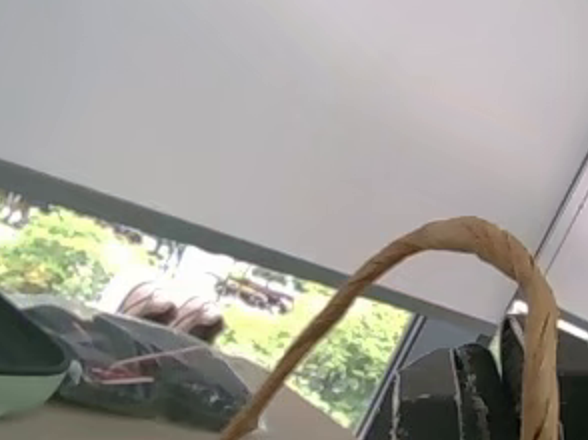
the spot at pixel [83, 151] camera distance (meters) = 0.910
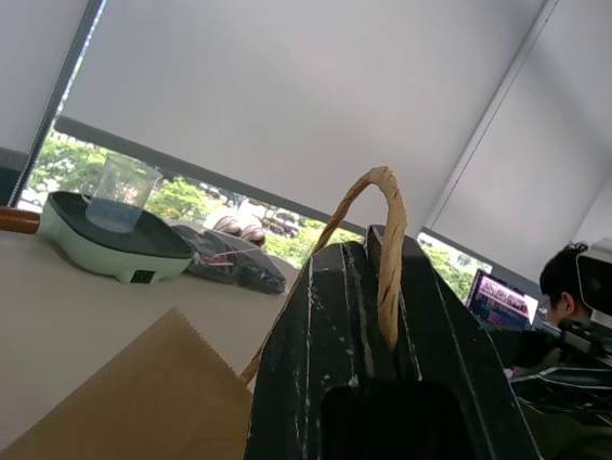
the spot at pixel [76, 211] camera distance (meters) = 0.585
